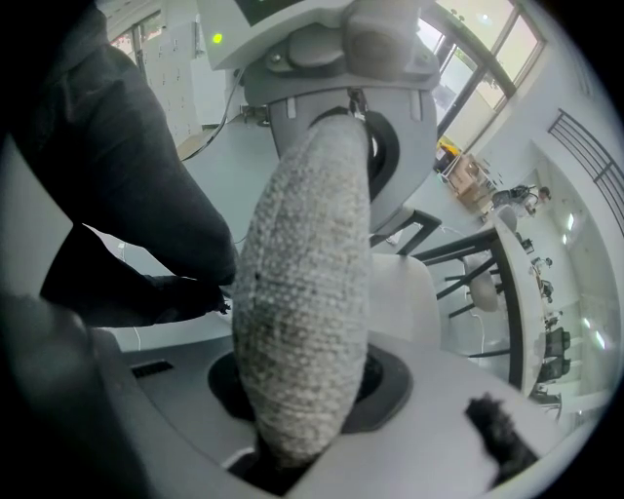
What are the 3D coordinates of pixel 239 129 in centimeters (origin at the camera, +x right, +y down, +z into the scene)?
(-107.1, -169.8, 154.1)

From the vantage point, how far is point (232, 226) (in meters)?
0.96

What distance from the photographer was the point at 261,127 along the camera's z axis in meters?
1.64

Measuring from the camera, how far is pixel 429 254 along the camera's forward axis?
2.007 feet

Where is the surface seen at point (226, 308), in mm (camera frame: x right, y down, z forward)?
(-445, 288, 631)

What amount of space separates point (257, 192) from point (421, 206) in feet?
6.15

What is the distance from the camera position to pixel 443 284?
1.12m

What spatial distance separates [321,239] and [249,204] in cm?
121.1

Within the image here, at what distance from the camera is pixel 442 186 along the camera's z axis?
2112mm

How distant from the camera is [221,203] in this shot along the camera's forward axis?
1.02 m

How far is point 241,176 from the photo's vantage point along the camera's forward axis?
117.9cm

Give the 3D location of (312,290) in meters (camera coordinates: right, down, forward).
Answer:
(-0.001, 0.014, 0.050)

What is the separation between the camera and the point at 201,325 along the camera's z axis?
61.8cm

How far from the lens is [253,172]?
1229 mm
